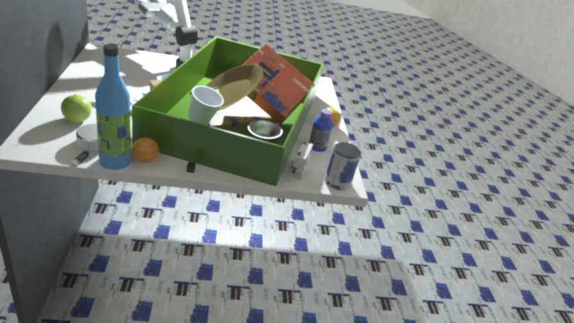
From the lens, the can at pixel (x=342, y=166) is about 1.2 meters away.
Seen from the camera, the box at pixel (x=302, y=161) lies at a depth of 1.2 meters.
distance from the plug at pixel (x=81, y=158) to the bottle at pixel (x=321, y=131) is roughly 0.6 meters
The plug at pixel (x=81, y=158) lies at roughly 1.1 meters from the camera.
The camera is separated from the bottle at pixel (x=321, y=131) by 1.3 meters.
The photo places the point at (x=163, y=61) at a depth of 1.7 meters.
